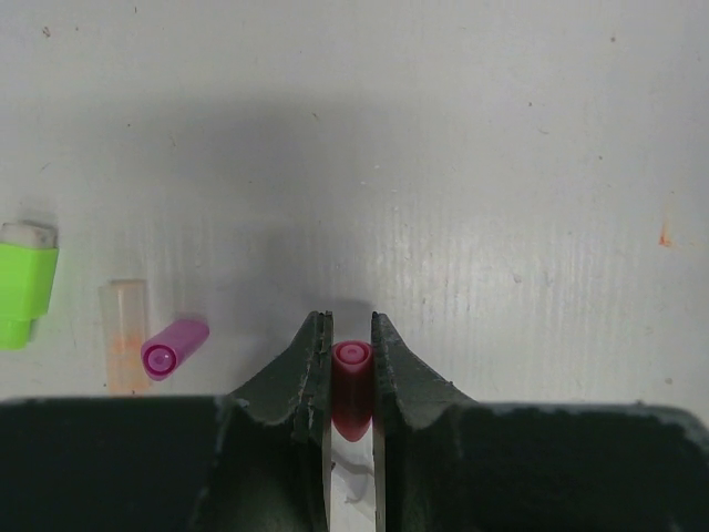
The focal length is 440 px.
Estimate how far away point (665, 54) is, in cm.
15.7
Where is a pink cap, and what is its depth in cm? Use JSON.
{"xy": [163, 354], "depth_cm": 12.5}
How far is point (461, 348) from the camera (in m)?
0.162
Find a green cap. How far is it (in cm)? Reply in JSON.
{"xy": [28, 268], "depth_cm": 13.7}
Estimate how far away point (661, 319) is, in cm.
16.7
